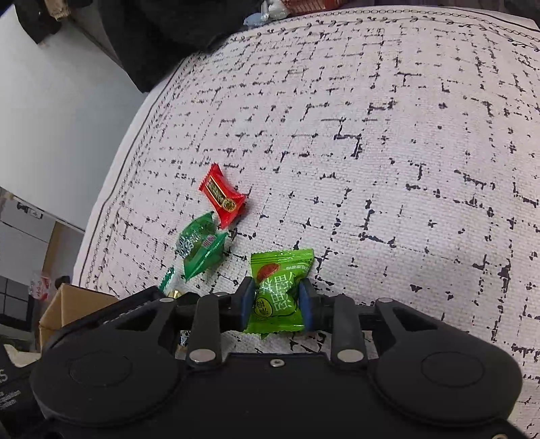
[request] Distance to the spot at pixel [385, 24] exceeds distance to the lime-green snack packet near [280, 290] by how much (mm)?
[reply] About 78 mm.
[request] I need to know if the spot at pixel [302, 208] is closer than 350 mm to the camera. True or false?
[reply] True.
[request] how far the spot at pixel [299, 71] from the lime-green snack packet near [280, 290]
Use mm.
[reply] About 231 mm.
[request] Estimate the camera's range to the spot at pixel [402, 36]. Use mm.
[reply] About 189 mm.
[request] Give the depth of the spot at pixel [137, 279] relative to the camera. Use mm.
[reply] About 257 mm.
